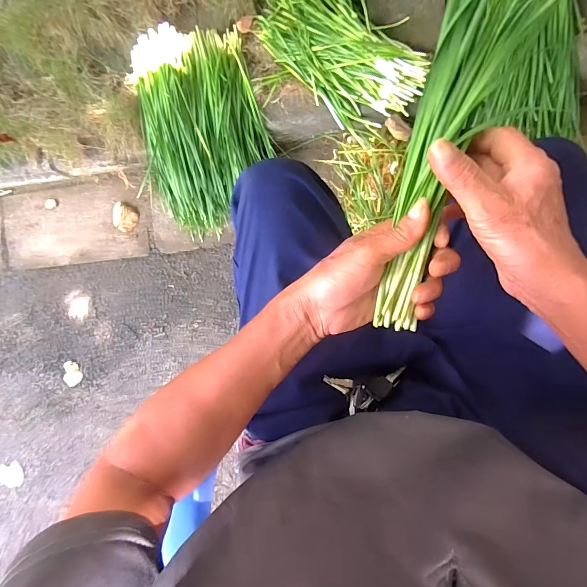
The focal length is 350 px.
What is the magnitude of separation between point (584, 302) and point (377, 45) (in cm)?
71.9

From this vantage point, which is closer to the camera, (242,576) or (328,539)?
(242,576)

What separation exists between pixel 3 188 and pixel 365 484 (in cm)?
126.2

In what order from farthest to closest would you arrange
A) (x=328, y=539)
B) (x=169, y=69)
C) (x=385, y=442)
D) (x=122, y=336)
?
1. (x=122, y=336)
2. (x=169, y=69)
3. (x=385, y=442)
4. (x=328, y=539)

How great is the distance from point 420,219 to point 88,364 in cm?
105.5

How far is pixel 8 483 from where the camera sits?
1.052 metres

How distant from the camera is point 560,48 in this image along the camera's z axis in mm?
698

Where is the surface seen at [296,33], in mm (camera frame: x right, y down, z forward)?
(6, -583, 773)

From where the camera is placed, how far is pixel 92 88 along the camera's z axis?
86.5 cm

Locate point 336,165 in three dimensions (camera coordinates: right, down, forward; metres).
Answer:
(0.112, -0.333, 0.898)

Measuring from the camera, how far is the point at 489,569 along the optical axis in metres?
0.175

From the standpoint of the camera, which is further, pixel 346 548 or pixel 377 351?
pixel 377 351

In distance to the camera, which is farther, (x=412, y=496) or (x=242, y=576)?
(x=412, y=496)

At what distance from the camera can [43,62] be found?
88.0 cm

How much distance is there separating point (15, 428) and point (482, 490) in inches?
50.52

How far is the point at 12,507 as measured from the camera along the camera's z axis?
1057mm

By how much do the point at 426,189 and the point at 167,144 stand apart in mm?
729

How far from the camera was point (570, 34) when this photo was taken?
2.297 ft

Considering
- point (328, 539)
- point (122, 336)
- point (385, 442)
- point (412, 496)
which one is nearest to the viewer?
point (328, 539)

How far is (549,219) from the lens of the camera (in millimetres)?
236

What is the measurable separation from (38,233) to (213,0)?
31.53 inches

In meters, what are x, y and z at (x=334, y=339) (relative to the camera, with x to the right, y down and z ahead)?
(0.047, 0.052, 0.395)

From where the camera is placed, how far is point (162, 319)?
0.981 meters
